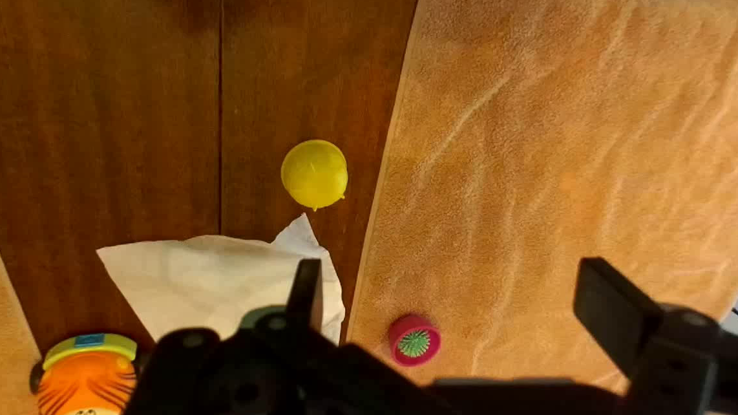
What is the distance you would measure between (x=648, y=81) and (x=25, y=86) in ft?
1.761

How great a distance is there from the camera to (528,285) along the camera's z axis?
573mm

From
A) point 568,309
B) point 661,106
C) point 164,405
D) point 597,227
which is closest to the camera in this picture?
point 164,405

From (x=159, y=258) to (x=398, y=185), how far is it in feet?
0.746

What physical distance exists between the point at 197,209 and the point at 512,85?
0.303 metres

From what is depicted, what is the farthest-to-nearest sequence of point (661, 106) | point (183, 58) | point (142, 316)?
point (661, 106) > point (142, 316) > point (183, 58)

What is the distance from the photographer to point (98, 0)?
0.318 metres

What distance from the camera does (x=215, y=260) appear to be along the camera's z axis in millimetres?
425

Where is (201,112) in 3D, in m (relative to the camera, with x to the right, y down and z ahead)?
(-0.132, -0.075, 0.373)

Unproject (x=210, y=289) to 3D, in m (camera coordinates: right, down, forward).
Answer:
(-0.146, 0.075, 0.434)

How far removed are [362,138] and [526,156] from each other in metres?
0.172

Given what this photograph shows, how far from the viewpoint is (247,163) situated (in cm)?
40.5

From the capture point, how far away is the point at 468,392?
0.094 meters

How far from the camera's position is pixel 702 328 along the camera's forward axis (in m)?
0.113

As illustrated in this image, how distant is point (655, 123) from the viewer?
19.76 inches

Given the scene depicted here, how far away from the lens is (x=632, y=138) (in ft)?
1.652

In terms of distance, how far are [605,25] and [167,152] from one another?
0.396m

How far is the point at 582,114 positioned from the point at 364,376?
45.3 cm

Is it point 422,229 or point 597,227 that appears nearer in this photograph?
point 422,229

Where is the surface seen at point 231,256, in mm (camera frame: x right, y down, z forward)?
(-124, 44, 426)

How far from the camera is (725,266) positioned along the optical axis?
0.672 m

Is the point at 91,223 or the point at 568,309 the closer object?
the point at 91,223
